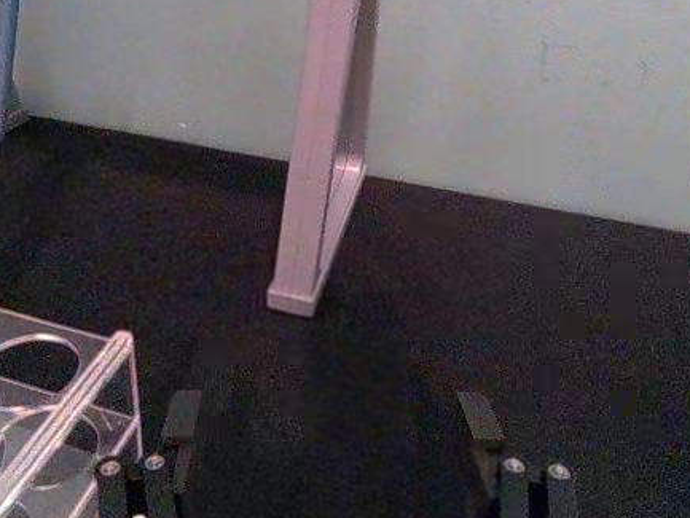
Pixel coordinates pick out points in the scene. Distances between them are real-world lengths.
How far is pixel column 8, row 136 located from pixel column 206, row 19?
About 18.1 cm.
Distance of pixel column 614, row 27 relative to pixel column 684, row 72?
About 5.4 cm.
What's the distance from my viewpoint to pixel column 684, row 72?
About 40.7 cm.
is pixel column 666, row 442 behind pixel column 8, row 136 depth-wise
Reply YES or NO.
NO.
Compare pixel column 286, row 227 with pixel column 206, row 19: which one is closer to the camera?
Pixel column 286, row 227.
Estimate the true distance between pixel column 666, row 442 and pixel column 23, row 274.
About 32.8 cm.
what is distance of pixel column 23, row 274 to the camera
About 33.0 cm.
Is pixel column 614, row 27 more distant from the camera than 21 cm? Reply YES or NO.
YES.
